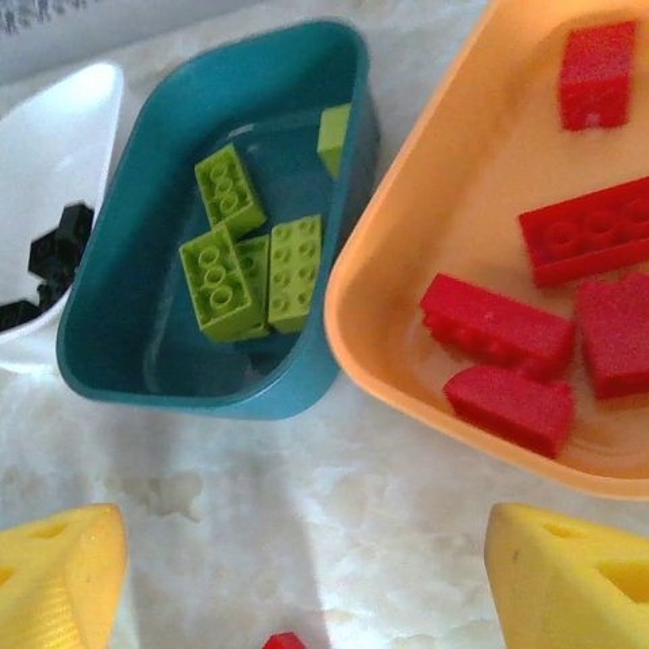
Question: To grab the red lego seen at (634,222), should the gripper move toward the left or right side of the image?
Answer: right

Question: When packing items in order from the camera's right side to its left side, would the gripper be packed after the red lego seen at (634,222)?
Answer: yes

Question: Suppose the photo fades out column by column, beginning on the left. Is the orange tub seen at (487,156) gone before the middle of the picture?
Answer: no

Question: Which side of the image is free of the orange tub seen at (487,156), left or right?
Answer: left

